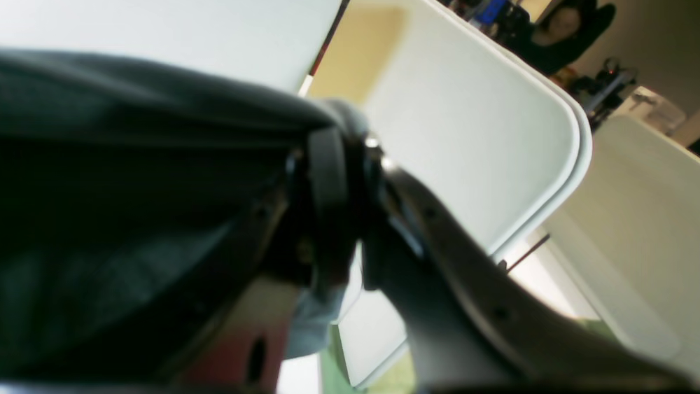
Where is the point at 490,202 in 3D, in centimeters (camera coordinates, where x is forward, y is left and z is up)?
(37.4, -13.7, -0.5)

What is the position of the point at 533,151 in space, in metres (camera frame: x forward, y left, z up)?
(0.342, -0.164, 0.041)

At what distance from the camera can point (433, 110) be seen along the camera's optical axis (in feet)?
1.51

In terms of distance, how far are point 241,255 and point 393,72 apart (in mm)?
511

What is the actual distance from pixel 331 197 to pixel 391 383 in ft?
1.90

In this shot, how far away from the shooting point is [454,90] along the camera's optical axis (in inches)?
17.07

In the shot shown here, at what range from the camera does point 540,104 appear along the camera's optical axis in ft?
1.12

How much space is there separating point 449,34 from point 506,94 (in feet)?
0.43

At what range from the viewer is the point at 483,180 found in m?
0.39

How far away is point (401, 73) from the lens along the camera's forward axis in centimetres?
52.5

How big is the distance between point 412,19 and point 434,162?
0.22m

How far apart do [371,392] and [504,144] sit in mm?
406

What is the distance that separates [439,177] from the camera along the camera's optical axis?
43.8 cm

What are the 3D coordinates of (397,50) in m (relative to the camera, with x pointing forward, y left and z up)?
(0.538, -0.067, 0.209)

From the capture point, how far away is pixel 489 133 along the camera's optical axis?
38.5 centimetres

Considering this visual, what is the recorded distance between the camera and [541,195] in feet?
1.09

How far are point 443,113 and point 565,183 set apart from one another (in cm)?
16.4

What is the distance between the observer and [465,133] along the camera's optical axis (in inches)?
16.26
